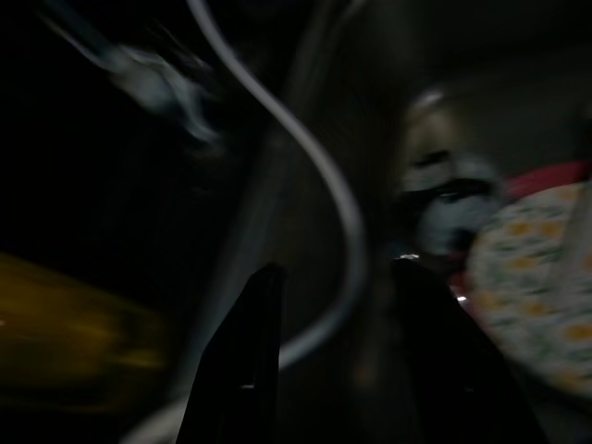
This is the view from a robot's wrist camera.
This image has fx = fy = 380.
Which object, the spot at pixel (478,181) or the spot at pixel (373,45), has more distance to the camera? spot at pixel (373,45)
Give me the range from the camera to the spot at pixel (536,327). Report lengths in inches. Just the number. 12.4
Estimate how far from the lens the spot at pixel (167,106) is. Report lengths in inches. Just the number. 12.2
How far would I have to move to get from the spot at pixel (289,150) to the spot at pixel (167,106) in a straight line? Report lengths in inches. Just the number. 4.3
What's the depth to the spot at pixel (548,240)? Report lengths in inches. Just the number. 13.5
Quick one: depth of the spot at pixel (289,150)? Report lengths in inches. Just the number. 13.2
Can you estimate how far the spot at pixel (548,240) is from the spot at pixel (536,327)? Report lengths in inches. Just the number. 3.2
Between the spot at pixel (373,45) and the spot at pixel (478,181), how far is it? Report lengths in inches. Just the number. 7.7
